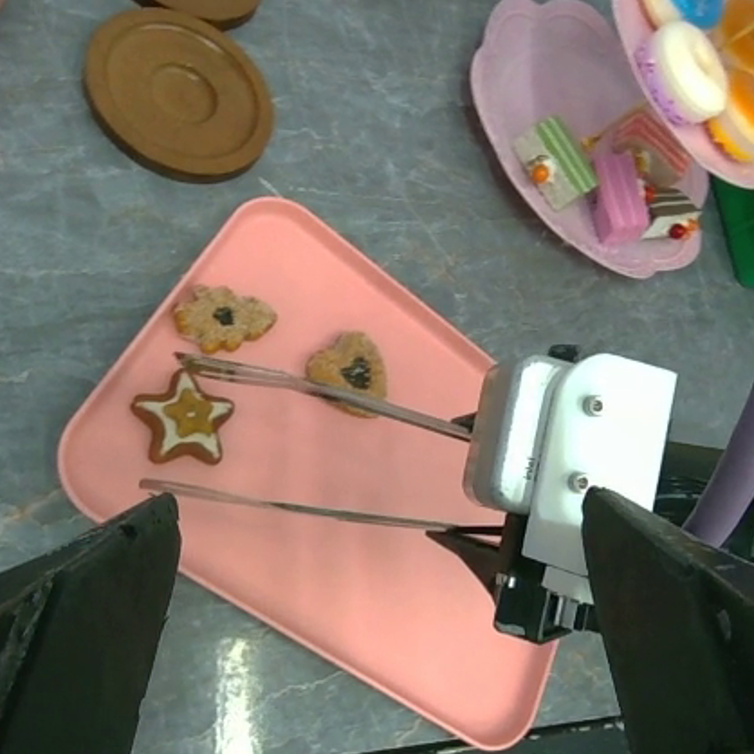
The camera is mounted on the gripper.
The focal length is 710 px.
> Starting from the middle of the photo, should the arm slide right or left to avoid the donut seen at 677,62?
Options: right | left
left
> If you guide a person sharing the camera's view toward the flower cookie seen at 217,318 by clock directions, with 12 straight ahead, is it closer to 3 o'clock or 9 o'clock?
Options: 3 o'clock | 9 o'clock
9 o'clock
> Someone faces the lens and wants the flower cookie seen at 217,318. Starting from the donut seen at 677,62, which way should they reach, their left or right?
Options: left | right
right
